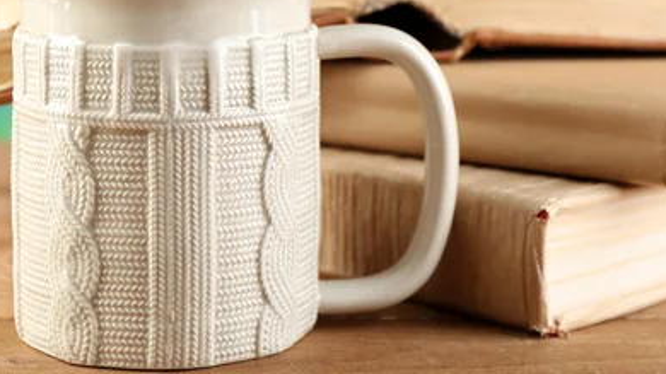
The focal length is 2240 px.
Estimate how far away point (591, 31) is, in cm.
71.5
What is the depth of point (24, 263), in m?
0.605
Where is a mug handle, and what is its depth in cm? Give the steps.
Location: (434, 168)
Opposite edges: (400, 301), (403, 35)
Size in the image = √((403 − 400)² + (301 − 35)²) = 266 px
Actual size ≈ 7.5 cm
Distance from the camera = focal length × actual size / size in the image = 2240 × 7.5 / 266 = 63.2 cm
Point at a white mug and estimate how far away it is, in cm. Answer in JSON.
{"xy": [186, 159], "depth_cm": 58.3}
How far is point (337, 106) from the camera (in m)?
0.706
